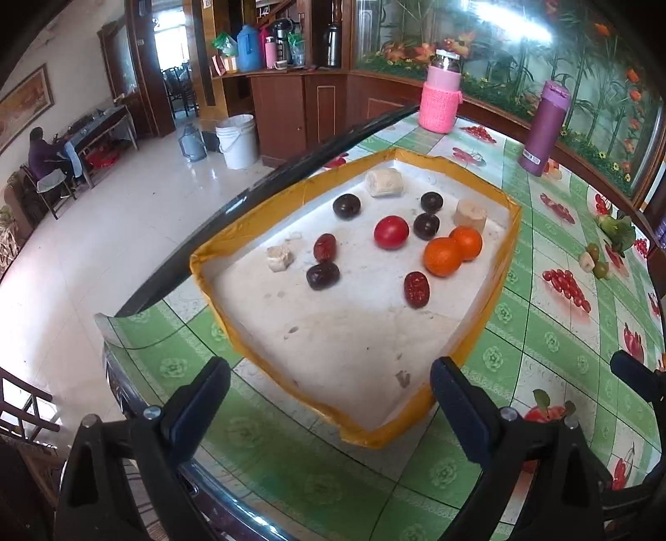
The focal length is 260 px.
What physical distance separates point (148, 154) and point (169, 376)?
325.9cm

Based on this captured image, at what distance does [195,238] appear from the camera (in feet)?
0.783

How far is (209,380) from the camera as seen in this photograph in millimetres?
85

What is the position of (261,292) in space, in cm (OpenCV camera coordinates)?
(-5.5, 0.5, 20.2)

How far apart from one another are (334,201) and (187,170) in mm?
2149

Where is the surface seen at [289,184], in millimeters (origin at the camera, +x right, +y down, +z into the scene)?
(-48, -122, 287)

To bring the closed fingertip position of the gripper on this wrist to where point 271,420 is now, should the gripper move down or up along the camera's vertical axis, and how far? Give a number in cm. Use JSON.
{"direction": "down", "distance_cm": 5.2}

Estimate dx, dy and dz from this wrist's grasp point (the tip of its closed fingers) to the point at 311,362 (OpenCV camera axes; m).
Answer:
(-0.012, 0.017, 0.039)

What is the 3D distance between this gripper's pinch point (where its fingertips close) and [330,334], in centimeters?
5.2

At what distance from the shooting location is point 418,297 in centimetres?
18.7

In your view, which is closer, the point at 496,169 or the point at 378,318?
the point at 378,318

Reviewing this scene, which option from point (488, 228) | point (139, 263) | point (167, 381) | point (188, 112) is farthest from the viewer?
point (188, 112)

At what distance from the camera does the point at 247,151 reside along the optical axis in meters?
1.608

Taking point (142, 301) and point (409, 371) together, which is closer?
point (409, 371)

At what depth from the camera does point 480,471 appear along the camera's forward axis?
12.0cm

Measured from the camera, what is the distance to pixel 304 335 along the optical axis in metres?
0.181

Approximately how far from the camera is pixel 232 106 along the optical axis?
1.527 m

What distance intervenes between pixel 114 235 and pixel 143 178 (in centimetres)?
80.2

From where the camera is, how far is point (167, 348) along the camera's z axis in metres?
0.171

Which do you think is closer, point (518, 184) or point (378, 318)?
point (378, 318)

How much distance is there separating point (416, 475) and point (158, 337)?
0.219 m

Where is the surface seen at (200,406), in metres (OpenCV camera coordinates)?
(-0.045, 0.042, 0.075)

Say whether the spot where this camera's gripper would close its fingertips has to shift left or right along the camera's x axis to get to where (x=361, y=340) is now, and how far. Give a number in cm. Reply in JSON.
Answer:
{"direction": "right", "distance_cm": 2.3}

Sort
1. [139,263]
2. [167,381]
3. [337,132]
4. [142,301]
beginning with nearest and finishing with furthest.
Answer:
[167,381]
[142,301]
[139,263]
[337,132]

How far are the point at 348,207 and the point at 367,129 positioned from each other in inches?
10.10

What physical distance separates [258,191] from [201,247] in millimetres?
127

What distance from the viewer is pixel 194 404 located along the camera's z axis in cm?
7.1
